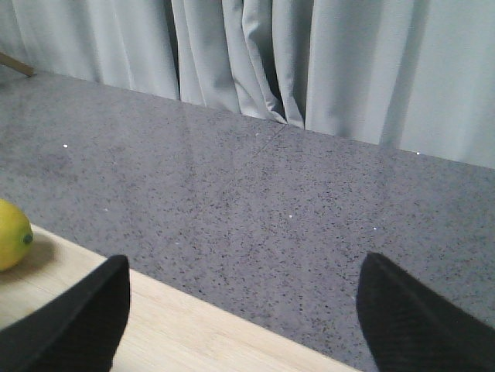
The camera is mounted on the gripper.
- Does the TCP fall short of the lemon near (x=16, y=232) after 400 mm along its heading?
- nope
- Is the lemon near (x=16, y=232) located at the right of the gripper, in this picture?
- nope
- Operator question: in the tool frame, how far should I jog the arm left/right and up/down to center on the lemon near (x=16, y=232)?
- 181 mm to the left; 74 mm down
